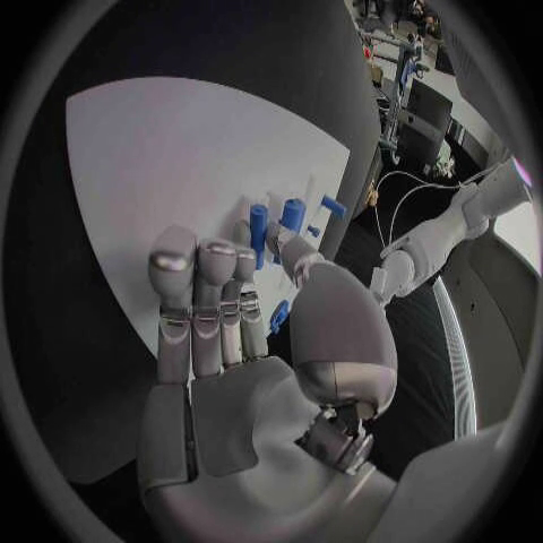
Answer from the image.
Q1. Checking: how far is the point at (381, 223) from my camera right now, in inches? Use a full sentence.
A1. Along the camera's viewing axis, the point at (381, 223) is 89.4 inches out.

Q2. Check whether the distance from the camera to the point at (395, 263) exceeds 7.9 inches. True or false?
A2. true

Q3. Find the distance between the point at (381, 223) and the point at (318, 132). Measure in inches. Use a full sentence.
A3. Taking depth into account, the point at (381, 223) and the point at (318, 132) are 117.5 inches apart.

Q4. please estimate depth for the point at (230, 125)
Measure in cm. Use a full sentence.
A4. The z-distance from the camera to the point at (230, 125) is 8.5 centimeters.

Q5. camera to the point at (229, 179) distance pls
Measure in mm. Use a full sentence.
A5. In camera coordinates, the point at (229, 179) has a depth of 106 millimeters.

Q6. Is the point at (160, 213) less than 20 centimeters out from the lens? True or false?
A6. true

